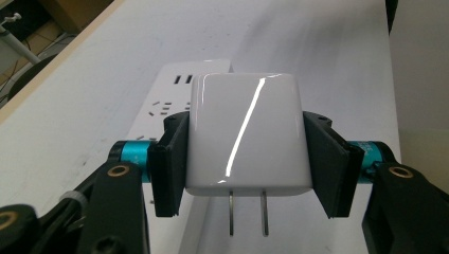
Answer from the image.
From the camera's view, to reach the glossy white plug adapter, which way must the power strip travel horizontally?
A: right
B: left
A: right

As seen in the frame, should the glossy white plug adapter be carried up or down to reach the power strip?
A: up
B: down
B: down

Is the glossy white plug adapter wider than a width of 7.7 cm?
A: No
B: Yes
A: No

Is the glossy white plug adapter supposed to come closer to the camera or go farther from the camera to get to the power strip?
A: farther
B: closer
A: farther

